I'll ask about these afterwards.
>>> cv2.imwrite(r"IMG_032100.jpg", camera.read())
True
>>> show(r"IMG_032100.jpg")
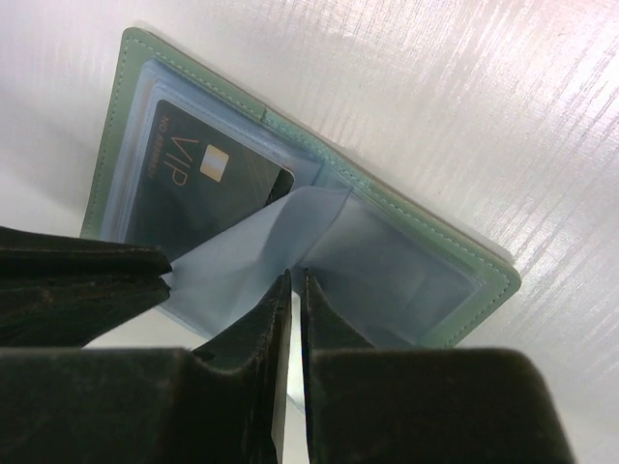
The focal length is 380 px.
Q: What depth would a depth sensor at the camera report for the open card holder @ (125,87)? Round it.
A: Approx. 15cm
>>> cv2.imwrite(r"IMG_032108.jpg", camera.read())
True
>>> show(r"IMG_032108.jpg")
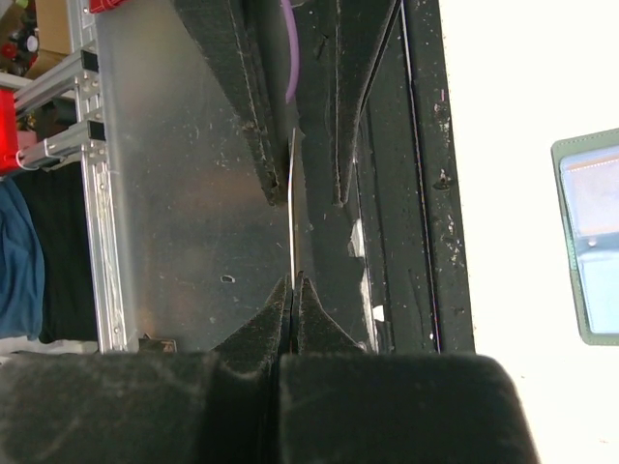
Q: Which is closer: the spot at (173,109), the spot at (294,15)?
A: The spot at (294,15)
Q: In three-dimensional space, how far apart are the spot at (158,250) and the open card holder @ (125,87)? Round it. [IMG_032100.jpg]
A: Approx. 7cm
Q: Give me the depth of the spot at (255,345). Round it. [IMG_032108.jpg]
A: Approx. 8cm
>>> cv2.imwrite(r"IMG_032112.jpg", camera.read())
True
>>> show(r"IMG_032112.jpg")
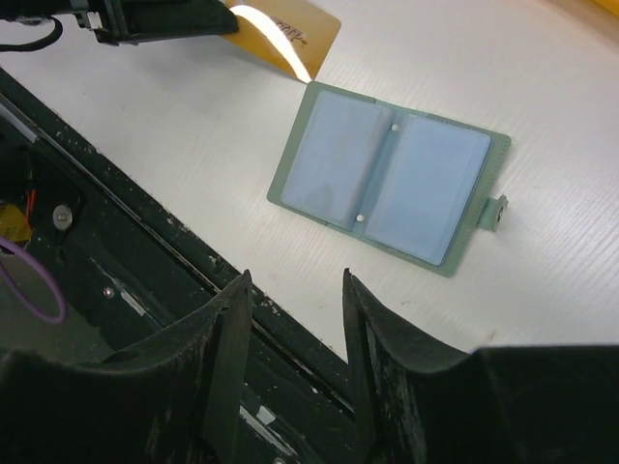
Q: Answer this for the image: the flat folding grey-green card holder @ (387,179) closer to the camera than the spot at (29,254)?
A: Yes
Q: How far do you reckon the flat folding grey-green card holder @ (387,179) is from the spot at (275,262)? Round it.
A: Approx. 12cm
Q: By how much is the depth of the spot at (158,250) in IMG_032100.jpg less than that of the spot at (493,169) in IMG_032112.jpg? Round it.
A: 12cm
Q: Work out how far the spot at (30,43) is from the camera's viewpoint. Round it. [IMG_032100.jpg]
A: Approx. 15cm
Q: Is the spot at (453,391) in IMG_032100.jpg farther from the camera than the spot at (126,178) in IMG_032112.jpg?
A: No
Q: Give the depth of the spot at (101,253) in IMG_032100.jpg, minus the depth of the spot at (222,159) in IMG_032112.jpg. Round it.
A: -23cm
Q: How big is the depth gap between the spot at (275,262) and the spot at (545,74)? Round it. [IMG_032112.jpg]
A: Approx. 8cm
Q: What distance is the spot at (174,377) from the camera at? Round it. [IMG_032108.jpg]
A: Approx. 3cm
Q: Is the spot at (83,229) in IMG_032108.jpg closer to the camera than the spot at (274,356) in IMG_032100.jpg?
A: No
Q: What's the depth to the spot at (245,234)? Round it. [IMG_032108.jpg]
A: Approx. 47cm
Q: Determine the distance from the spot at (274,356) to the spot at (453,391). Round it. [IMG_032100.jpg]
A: Approx. 7cm
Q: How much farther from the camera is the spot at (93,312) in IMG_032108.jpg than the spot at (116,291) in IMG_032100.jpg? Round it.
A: 78cm
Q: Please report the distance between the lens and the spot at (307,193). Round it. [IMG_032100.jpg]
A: Approx. 13cm
